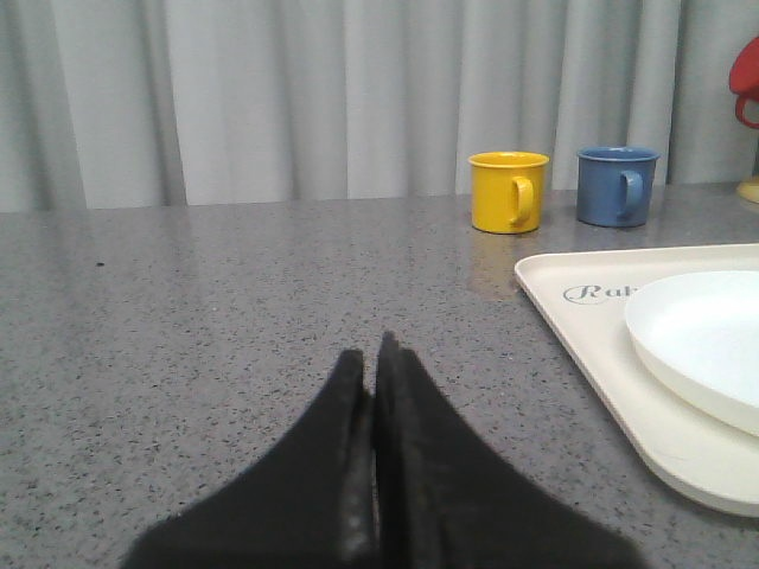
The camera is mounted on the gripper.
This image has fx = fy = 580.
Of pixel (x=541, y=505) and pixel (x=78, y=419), pixel (x=541, y=505) is higher.
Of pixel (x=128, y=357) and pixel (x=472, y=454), pixel (x=128, y=357) is lower.
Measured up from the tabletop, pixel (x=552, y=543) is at 119 millimeters.
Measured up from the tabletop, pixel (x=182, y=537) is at 122 millimeters.
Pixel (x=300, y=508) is 119 millimeters above the tabletop.
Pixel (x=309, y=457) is 115 millimeters above the tabletop.
